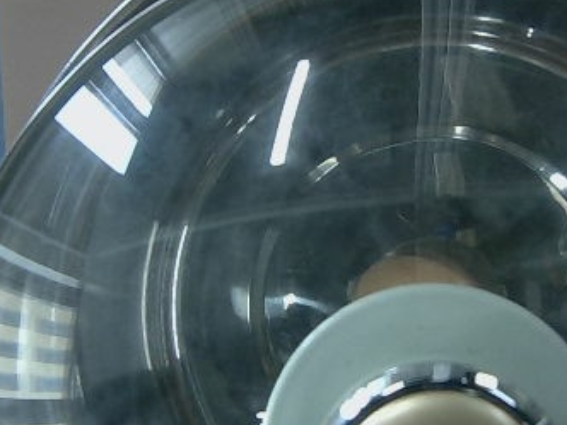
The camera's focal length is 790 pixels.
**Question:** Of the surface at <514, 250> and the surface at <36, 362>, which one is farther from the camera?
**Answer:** The surface at <514, 250>, I'd say.

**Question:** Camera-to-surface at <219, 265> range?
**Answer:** 28.1 cm or so.

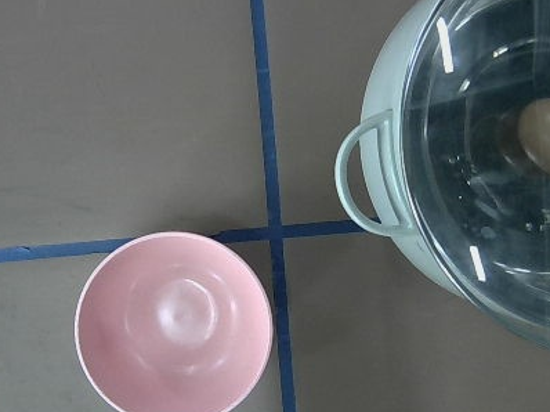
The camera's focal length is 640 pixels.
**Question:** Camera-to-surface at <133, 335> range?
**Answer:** 47.0 cm or so.

